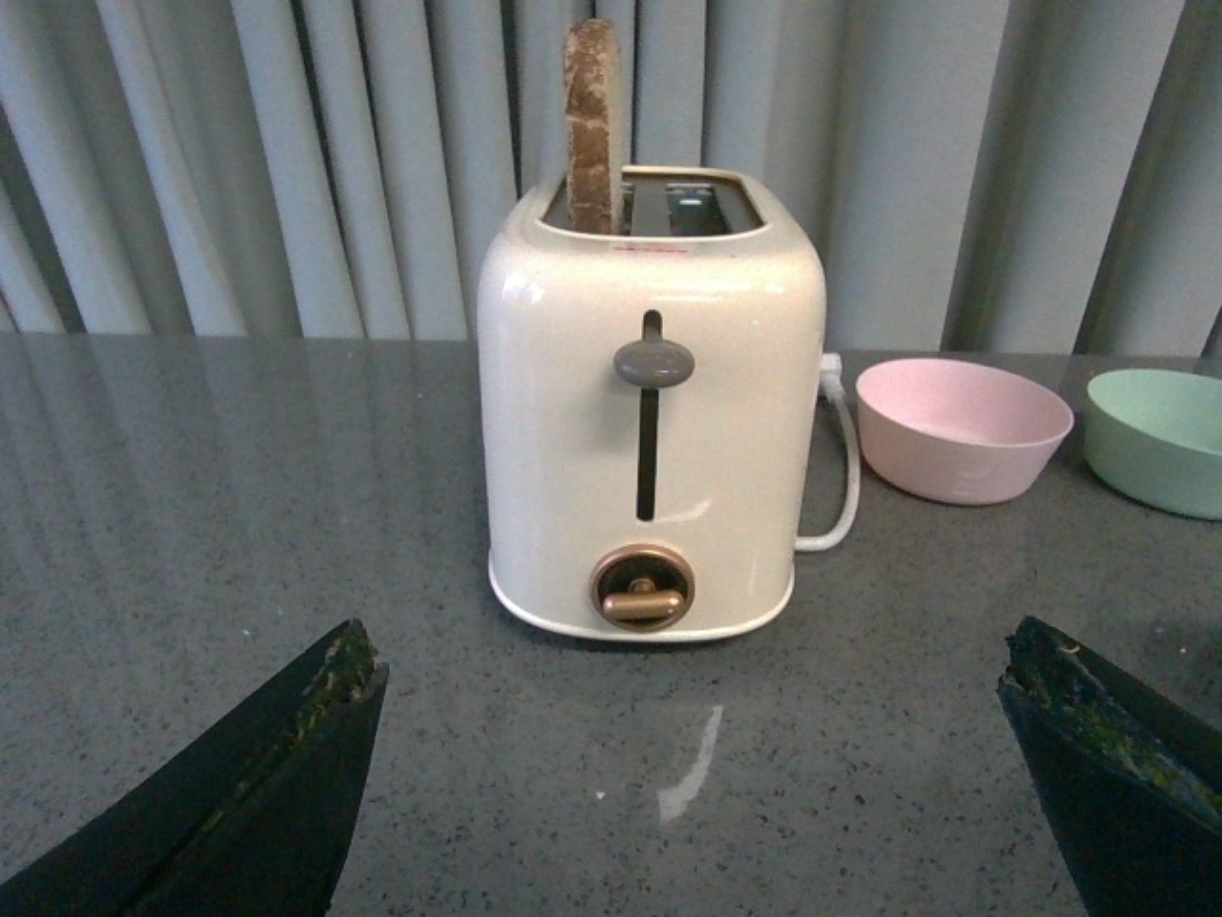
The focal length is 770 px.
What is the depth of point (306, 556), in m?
0.37
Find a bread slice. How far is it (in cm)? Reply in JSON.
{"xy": [592, 46], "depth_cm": 28.9}
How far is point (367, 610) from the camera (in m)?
0.34
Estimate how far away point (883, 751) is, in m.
0.27
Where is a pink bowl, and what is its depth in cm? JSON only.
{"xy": [957, 453], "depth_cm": 39.5}
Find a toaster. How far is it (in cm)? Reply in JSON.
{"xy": [652, 354], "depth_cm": 22.4}
